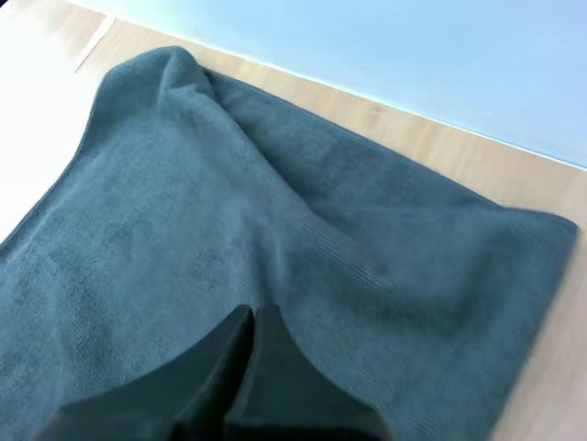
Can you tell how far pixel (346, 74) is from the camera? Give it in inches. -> I'd say 10.5 in.
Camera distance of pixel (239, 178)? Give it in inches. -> Looks like 10.6 in.
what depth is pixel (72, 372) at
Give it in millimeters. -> The camera is 263 mm from pixel (72, 372).
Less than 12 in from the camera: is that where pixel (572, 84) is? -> Yes.
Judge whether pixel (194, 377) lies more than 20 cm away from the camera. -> No.
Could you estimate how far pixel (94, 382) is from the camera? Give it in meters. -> Roughly 0.256 m.
